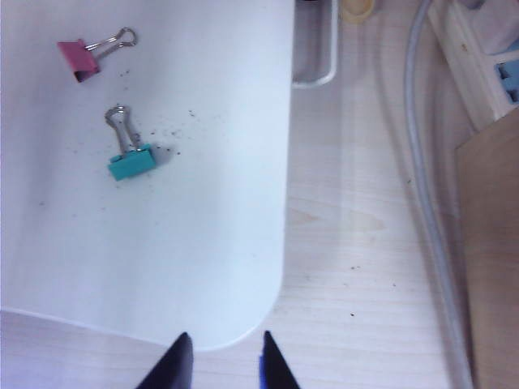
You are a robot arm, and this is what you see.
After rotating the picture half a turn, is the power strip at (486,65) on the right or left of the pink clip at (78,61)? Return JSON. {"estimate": "left"}
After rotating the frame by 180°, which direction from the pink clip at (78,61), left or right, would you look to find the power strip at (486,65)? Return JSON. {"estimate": "left"}
